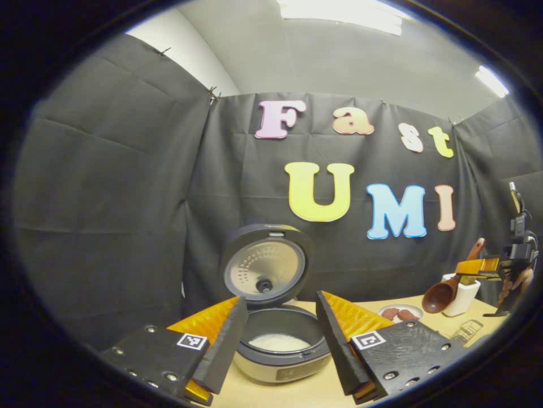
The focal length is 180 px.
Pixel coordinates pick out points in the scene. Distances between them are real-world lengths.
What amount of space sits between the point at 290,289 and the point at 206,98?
1396 millimetres

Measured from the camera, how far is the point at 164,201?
0.778 meters

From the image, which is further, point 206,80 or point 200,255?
point 206,80

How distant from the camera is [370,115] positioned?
3.024 feet

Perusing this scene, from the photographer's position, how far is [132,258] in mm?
563

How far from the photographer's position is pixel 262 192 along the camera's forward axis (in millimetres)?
907

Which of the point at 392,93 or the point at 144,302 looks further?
the point at 392,93

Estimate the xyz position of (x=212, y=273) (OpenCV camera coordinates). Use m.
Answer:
(-0.317, 0.412, 0.855)

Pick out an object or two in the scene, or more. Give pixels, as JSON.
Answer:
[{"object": "open cooker", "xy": [280, 345]}]

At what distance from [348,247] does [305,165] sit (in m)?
0.517

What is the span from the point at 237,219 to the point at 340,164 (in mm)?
613

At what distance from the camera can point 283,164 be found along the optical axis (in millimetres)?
927

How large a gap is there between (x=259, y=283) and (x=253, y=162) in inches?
28.47

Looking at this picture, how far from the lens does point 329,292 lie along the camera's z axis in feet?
2.525

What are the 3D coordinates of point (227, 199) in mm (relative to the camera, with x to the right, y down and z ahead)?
(-226, -25, 909)

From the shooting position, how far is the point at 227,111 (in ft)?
3.516

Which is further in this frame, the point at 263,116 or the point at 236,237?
the point at 263,116

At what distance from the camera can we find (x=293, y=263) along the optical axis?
0.440 metres
